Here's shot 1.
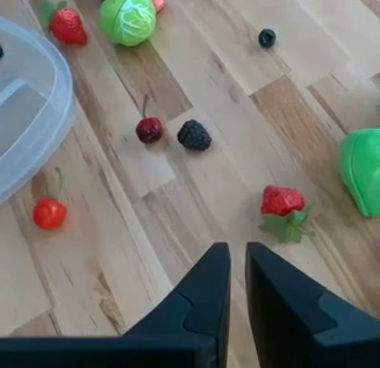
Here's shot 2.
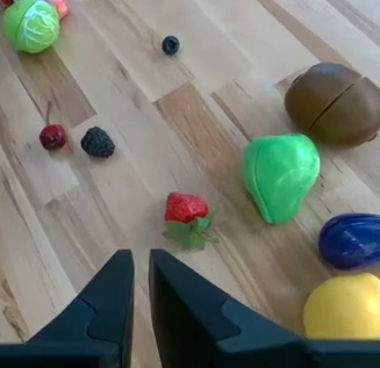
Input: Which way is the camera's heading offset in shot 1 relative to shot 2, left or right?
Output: left
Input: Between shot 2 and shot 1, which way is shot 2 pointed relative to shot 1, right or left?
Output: right
